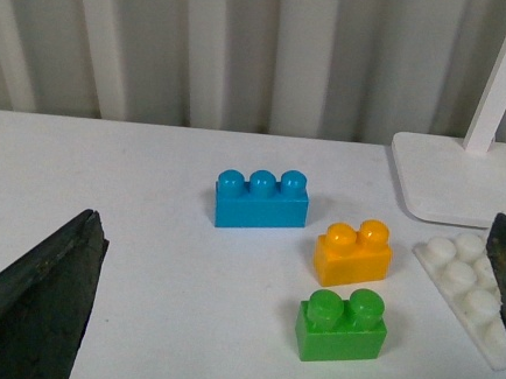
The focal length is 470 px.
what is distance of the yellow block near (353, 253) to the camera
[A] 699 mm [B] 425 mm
B
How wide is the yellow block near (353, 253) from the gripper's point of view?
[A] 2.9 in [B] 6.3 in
A
